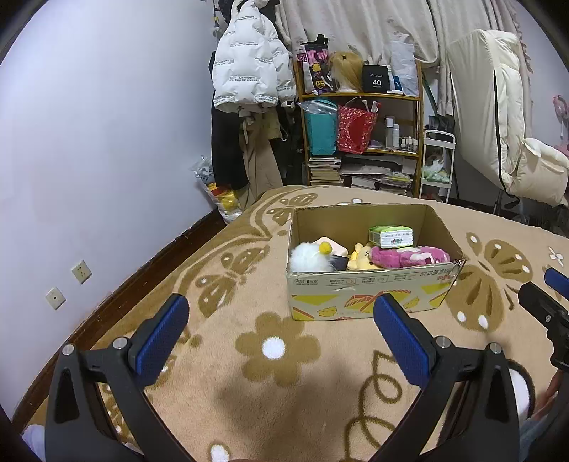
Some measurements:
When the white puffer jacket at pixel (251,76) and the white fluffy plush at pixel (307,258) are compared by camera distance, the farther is the white puffer jacket.
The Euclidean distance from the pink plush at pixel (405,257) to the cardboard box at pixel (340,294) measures 0.101 m.
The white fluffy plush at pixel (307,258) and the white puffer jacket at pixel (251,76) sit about 0.907 m from each other.
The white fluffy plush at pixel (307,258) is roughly 0.047 m across.
